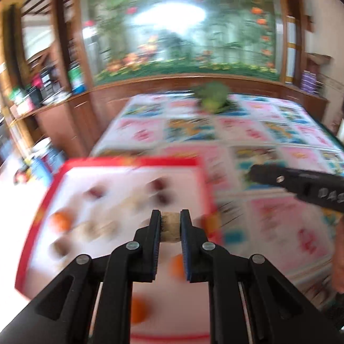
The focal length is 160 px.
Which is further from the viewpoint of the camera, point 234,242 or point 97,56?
point 97,56

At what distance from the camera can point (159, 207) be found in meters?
0.230

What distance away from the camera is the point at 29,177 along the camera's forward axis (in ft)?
4.656

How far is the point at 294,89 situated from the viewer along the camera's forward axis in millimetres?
1047

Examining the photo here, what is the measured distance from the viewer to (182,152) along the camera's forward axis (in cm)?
33.4

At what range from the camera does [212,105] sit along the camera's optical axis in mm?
452

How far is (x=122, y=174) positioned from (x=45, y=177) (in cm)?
151.2

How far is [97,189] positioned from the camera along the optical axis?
0.821ft

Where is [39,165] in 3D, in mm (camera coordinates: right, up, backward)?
(-1250, 70, -1163)

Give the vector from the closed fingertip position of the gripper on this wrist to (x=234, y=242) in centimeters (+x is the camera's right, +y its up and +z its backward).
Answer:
(8.4, -5.5, -5.7)

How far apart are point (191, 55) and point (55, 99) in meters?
1.205

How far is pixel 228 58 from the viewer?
1.081 metres

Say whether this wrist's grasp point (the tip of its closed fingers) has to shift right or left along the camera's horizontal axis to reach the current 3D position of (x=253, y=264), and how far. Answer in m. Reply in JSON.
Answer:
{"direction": "right", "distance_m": 0.040}

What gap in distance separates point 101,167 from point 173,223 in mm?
221

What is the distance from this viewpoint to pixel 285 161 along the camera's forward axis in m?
0.294

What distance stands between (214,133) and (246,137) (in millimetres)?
84

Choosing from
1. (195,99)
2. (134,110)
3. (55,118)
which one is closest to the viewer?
(134,110)

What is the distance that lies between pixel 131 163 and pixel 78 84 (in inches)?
51.87

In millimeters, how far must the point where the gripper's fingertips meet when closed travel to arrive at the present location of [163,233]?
21

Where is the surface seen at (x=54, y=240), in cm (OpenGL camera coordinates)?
(-15.8, -9.3, -16.3)

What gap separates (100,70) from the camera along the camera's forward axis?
1.116 m

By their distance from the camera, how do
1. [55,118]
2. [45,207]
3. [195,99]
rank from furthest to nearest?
[55,118] → [195,99] → [45,207]

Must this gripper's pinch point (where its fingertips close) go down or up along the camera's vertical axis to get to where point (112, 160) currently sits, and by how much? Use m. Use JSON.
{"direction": "up", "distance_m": 0.058}

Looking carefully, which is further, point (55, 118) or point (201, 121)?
point (55, 118)

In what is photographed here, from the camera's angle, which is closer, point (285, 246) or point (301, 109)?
point (285, 246)

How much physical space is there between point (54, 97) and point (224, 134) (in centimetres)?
142.6

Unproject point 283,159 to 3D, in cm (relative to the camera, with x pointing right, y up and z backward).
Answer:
(24.9, 2.9, -30.0)
